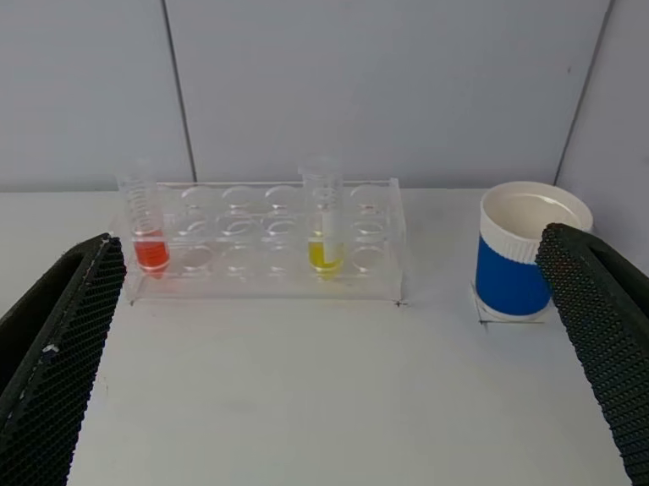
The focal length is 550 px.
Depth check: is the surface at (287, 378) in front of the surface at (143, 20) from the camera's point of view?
Yes
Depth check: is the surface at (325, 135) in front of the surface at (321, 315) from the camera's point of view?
No
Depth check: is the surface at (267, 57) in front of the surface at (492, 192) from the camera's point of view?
No
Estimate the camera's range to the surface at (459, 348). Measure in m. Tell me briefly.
The surface at (459, 348) has a depth from the camera of 0.43 metres.
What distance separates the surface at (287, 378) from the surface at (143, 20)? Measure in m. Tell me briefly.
Taking depth into account, the surface at (287, 378) and the surface at (143, 20) are 0.35 metres apart.
